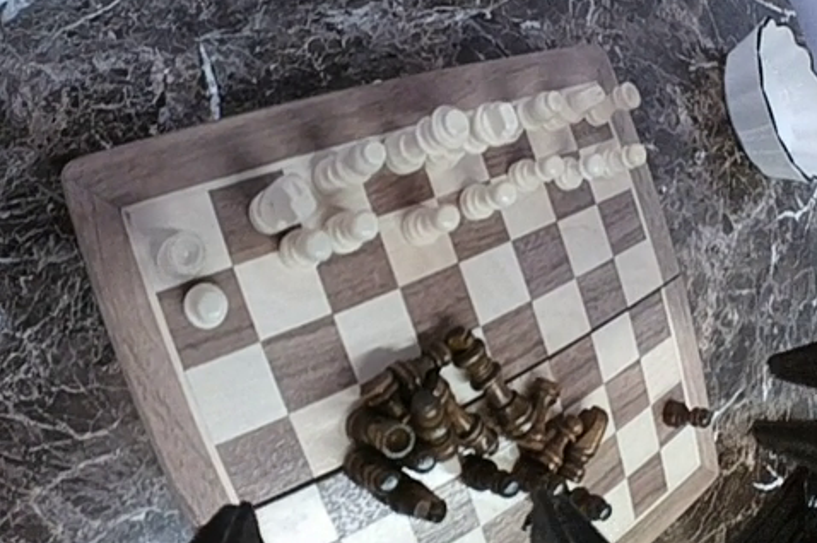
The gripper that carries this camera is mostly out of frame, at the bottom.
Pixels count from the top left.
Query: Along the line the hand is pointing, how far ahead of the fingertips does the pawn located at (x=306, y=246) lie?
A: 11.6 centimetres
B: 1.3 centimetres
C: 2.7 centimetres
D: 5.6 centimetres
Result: A
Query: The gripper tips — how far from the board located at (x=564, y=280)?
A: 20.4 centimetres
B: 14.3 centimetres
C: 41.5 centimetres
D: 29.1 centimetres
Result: A
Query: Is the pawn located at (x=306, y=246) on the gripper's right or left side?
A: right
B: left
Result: B
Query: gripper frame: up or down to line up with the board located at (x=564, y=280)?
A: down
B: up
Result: A
